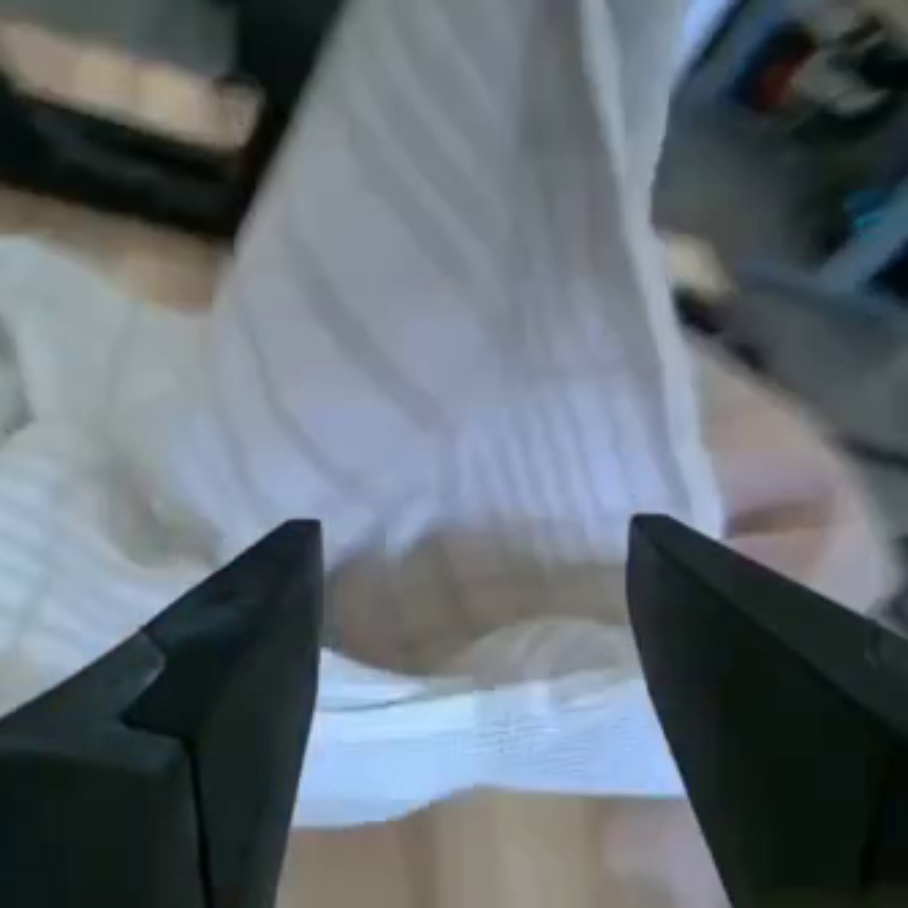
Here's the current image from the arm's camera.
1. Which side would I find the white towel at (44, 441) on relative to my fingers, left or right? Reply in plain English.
It's left for the white towel.
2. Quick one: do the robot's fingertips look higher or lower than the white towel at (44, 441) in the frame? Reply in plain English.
The robot's fingertips are lower in the frame.
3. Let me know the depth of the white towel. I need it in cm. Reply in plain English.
The white towel sits about 32.3cm away.
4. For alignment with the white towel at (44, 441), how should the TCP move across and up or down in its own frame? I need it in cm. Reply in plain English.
Move the gripper 13.6cm to the left and 6.4cm down.
